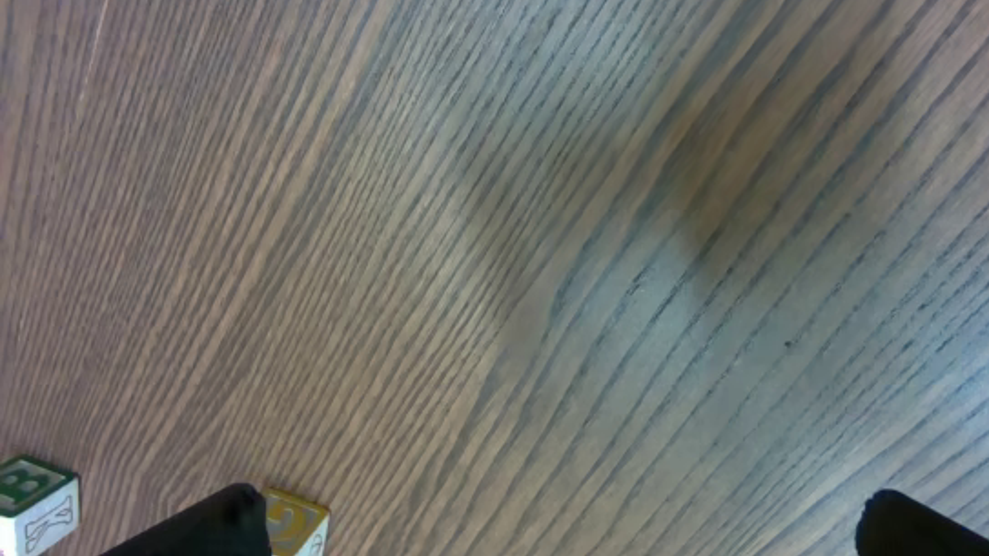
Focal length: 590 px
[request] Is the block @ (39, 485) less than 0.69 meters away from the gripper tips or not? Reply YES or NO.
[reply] YES
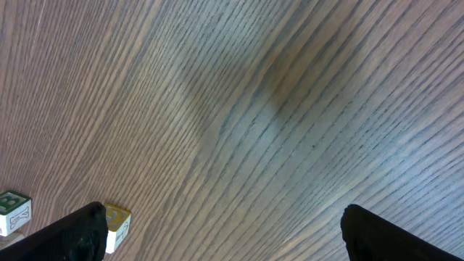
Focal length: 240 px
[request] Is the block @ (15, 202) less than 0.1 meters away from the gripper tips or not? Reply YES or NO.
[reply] NO
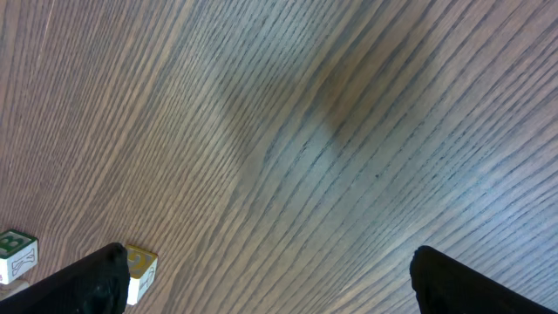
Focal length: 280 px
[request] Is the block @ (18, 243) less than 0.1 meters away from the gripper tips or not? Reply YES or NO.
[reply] NO
